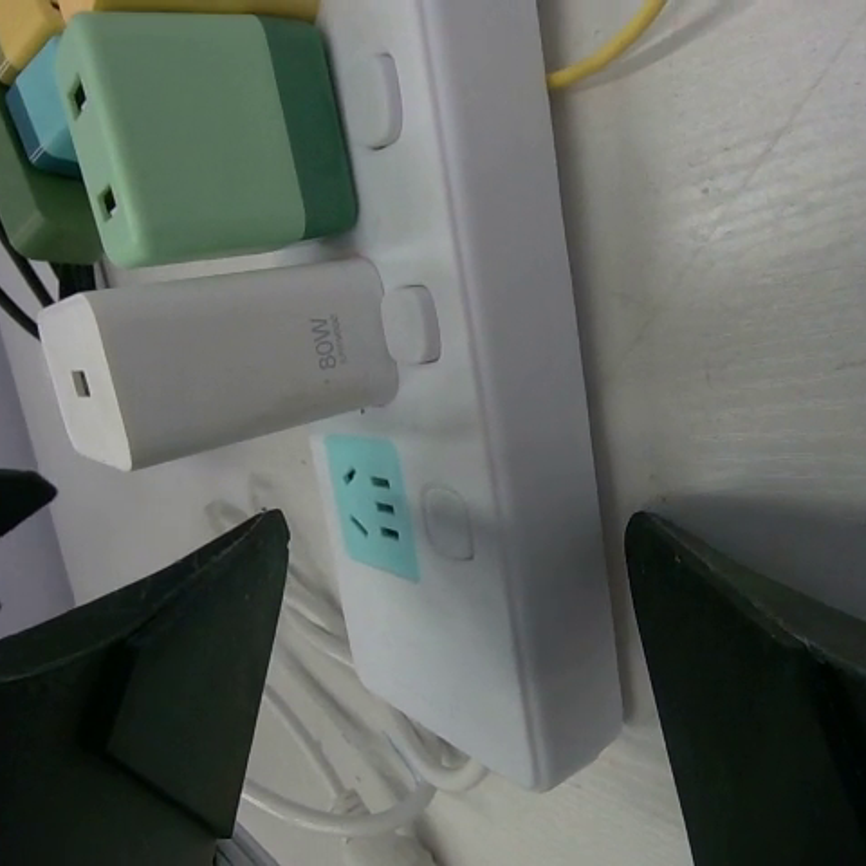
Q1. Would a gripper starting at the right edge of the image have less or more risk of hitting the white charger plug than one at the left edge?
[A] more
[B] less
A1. [B] less

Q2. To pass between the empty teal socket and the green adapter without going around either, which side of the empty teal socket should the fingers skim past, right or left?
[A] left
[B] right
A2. [A] left

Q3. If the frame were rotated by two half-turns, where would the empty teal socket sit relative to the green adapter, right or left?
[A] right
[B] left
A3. [A] right

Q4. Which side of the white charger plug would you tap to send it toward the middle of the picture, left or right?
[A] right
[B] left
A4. [B] left

